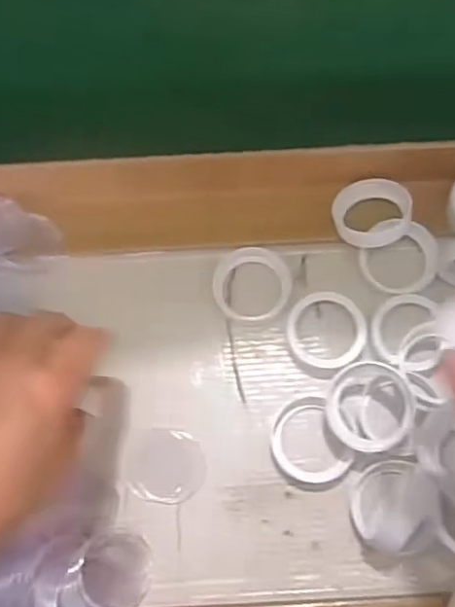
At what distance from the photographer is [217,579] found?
1.220 ft

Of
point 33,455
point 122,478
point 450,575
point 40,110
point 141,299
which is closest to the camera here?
point 33,455

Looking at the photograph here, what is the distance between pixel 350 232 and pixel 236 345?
0.367ft

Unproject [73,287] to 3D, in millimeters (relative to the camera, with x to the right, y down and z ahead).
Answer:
(-109, -12, 433)

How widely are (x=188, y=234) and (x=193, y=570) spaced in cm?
22.8

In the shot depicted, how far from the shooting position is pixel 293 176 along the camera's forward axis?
1.433 feet

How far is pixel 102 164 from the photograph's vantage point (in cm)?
43.3

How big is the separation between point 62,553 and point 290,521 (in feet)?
0.452

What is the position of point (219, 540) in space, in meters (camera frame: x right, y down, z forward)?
(-0.005, 0.147, 0.379)

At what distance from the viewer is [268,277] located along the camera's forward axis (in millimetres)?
428

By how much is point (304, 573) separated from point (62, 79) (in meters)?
0.563

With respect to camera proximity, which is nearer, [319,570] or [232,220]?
[319,570]

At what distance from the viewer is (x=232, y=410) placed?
0.403m

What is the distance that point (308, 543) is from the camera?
375 mm

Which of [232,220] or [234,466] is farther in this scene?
[232,220]

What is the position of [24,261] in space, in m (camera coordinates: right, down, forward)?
(-0.143, -0.030, 0.430)

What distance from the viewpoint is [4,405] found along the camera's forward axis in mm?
281

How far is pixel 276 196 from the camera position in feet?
1.453

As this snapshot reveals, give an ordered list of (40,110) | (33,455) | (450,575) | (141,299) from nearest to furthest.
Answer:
(33,455), (450,575), (141,299), (40,110)

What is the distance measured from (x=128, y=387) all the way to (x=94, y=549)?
0.101 metres

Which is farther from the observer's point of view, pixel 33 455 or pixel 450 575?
pixel 450 575

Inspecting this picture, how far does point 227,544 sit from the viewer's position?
377mm

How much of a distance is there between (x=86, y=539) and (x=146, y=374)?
108 mm
